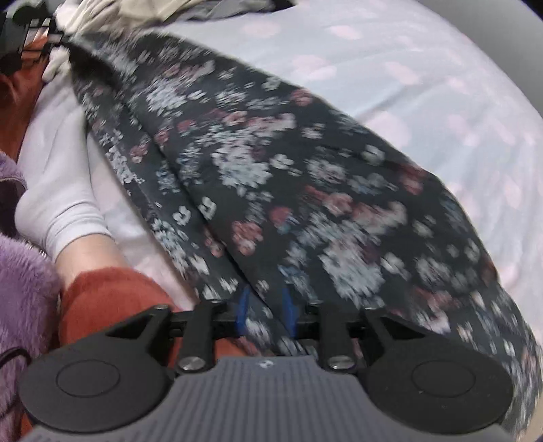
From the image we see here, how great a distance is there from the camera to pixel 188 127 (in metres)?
0.280

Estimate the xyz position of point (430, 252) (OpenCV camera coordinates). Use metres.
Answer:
(0.173, 0.020, 0.231)

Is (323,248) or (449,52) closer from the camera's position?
(323,248)

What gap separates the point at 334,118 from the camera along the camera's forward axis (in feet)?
0.919

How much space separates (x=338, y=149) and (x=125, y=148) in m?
0.257

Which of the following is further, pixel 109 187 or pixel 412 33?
pixel 412 33

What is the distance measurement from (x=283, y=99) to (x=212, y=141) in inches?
4.16

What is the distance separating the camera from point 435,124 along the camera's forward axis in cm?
29.7

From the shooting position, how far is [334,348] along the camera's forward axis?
65 mm

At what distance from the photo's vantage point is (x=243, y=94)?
0.296 meters

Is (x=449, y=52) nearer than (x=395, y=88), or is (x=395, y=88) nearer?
(x=395, y=88)

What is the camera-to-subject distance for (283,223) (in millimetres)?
242

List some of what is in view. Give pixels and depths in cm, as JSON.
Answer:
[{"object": "trousers", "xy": [288, 177], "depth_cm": 25.7}, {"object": "bed", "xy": [390, 57], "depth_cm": 34.6}]

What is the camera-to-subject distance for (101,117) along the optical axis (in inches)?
11.47

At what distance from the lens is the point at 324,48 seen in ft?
1.101

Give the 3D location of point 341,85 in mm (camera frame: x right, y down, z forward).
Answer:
(106, -202, 304)

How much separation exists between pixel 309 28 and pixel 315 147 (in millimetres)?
293

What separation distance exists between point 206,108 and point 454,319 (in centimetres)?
37.7
